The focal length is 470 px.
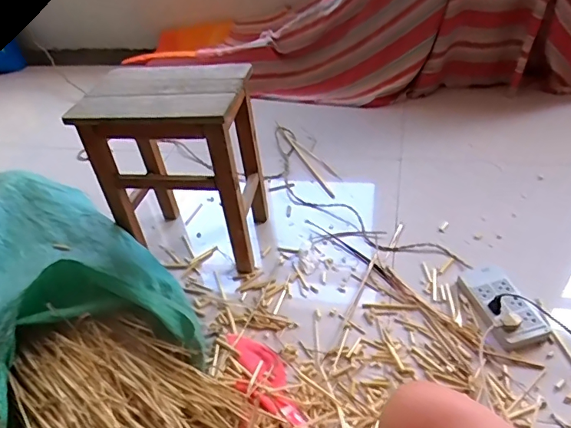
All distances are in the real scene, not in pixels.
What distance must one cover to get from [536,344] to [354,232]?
50.9cm

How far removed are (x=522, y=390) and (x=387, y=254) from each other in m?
0.426

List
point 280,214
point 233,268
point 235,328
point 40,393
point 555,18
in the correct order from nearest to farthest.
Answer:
point 40,393 → point 235,328 → point 233,268 → point 280,214 → point 555,18

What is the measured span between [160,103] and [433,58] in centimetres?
118.3

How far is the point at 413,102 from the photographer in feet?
6.077

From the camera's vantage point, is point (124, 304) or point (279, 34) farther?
point (279, 34)

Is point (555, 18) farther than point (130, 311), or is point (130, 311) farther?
point (555, 18)

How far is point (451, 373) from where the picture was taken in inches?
36.78

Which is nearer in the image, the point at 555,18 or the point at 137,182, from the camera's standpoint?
the point at 137,182

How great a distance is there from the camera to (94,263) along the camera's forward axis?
1001 mm

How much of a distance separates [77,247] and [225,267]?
362 mm

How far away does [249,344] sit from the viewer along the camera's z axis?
100.3 centimetres

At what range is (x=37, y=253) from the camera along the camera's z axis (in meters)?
1.056

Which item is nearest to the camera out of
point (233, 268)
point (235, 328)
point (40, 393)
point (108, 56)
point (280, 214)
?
point (40, 393)

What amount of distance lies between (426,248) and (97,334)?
78.7cm

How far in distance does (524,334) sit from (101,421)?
811mm

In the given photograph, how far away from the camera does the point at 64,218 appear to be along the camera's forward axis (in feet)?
3.732

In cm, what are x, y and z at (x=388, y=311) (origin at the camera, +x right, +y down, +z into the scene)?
(23.4, 22.1, 106.0)

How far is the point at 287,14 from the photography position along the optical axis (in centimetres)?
210.4

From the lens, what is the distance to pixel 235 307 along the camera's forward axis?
1.105m

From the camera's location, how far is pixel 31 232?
3.722 ft

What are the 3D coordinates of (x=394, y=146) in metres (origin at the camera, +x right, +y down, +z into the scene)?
(0.367, -0.226, 1.573)

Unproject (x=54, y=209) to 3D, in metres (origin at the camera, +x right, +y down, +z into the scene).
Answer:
(-0.571, -0.010, 1.155)
